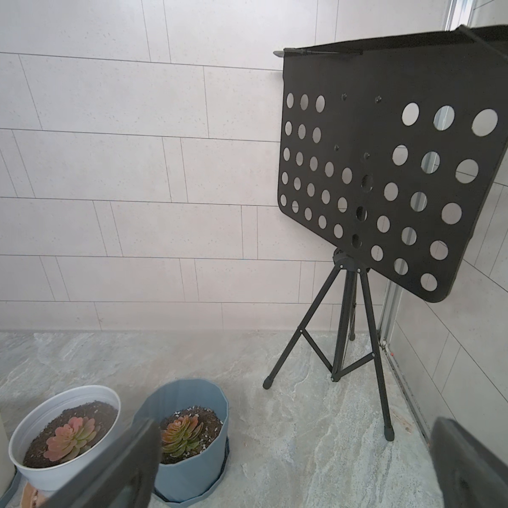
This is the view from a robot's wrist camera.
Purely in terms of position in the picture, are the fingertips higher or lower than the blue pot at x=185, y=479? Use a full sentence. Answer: In the picture, the fingertips appear higher than the blue pot at x=185, y=479.
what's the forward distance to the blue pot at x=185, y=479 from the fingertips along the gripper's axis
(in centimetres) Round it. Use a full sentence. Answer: Depth-wise, along the approach, the blue pot at x=185, y=479 lies in front of the fingers by 17 centimetres.
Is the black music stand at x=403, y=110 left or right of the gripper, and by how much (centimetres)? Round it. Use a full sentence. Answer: The TCP must translate sideways to align with the black music stand at x=403, y=110, by 13 centimetres to the right.
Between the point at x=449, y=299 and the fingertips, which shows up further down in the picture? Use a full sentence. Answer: The fingertips are further down in the picture.
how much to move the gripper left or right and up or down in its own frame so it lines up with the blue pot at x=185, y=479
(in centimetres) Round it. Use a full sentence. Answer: The in-plane displacement from the gripper axis to the blue pot at x=185, y=479 amounts to 15 centimetres to the left and 33 centimetres down.
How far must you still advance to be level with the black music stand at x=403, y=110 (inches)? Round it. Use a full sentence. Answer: The approach-axis offset between the TCP and the black music stand at x=403, y=110 is 13 inches.
